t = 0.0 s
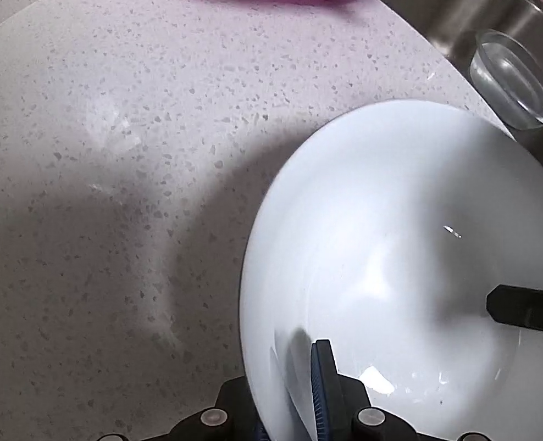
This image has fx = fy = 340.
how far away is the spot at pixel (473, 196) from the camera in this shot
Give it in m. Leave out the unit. 0.140
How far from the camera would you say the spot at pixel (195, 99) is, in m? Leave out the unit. 0.161
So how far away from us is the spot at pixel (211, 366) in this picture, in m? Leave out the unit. 0.123
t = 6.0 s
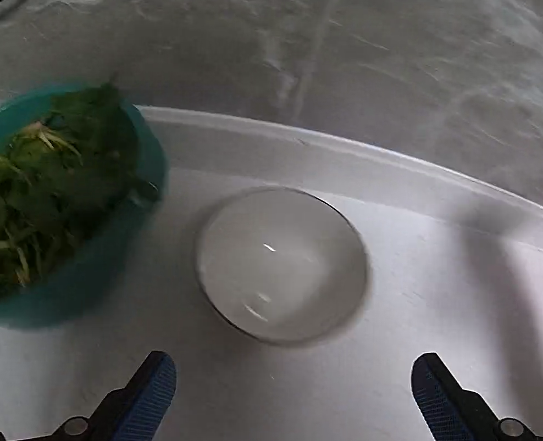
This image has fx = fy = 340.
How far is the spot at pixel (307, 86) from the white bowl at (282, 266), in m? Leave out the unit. 0.136
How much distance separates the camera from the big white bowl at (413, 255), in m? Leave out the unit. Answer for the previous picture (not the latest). 0.143
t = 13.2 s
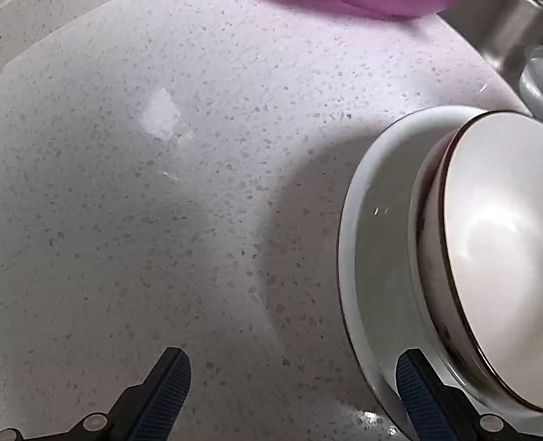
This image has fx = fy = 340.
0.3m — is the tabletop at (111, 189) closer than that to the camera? yes
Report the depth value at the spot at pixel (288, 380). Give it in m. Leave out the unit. 0.163
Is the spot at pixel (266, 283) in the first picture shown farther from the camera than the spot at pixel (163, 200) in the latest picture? no
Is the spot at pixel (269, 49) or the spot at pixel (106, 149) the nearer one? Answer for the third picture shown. spot at pixel (106, 149)
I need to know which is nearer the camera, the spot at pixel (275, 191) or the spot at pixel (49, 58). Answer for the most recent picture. spot at pixel (275, 191)
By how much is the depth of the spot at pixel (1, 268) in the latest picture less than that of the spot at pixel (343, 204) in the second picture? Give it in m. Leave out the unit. 0.130
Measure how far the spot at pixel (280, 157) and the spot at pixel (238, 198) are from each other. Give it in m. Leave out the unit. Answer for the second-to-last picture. 0.052
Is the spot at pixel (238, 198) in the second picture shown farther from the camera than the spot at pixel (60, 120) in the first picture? yes
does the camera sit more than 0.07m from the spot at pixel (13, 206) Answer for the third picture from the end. yes
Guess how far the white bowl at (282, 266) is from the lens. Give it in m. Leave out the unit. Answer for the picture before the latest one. 0.263
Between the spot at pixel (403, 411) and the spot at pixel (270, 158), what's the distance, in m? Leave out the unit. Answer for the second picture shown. 0.221
